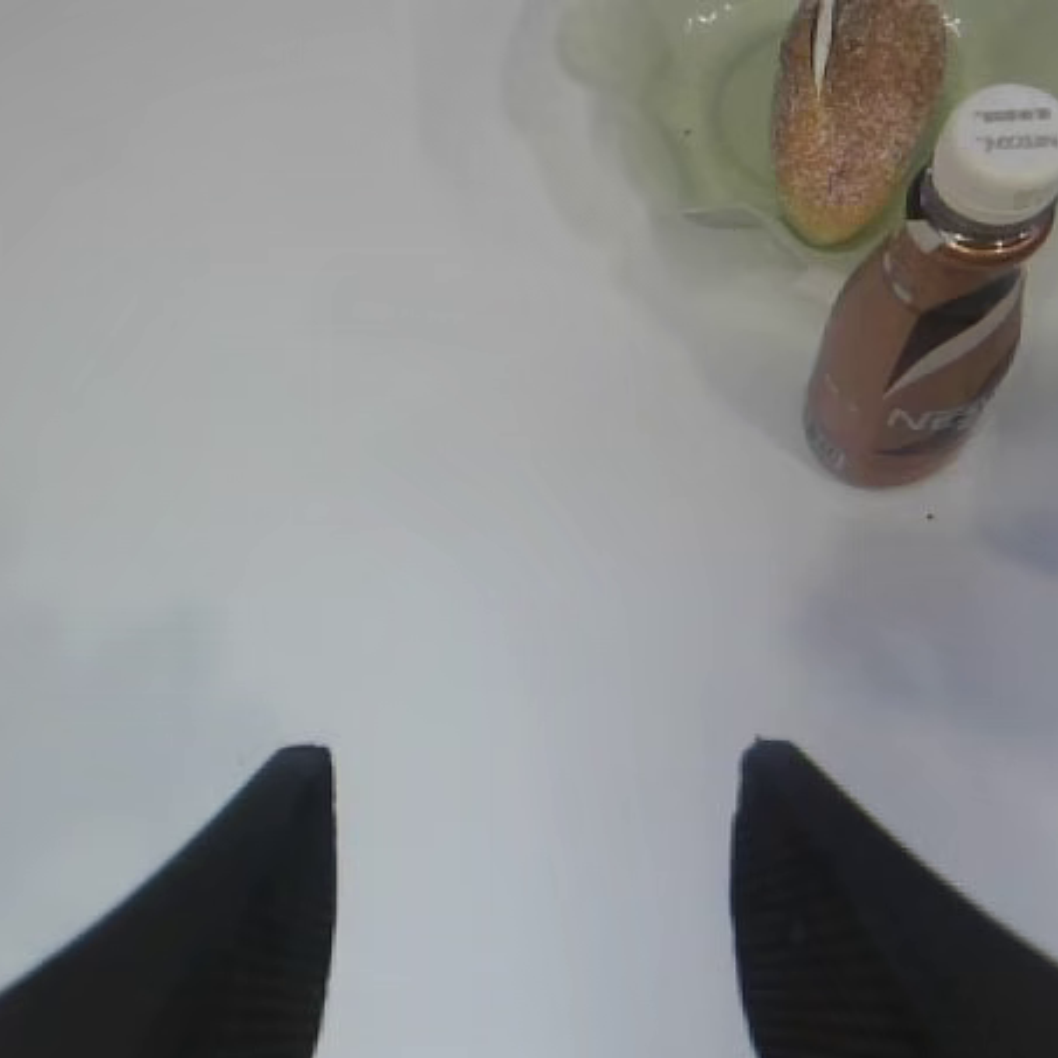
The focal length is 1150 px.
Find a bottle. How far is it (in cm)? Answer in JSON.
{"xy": [926, 316], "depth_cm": 32.6}
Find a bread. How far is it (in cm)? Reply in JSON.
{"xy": [848, 134], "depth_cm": 42.0}
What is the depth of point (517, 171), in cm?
49.2
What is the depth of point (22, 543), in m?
0.447
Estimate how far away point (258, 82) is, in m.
0.523
